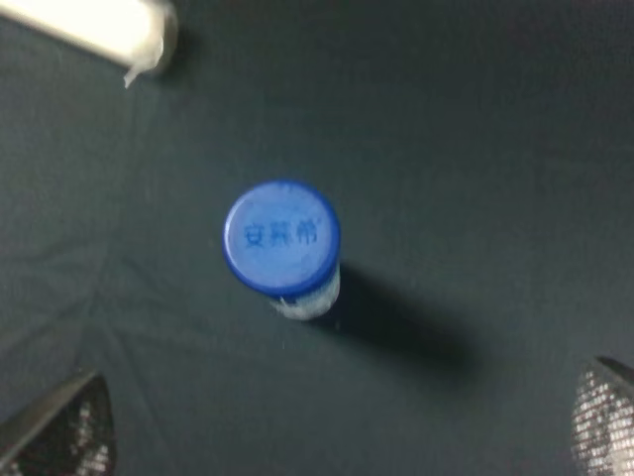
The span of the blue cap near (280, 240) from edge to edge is 2 in.
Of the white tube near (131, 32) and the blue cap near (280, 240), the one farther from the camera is the white tube.
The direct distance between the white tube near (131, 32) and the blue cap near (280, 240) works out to 10 in.
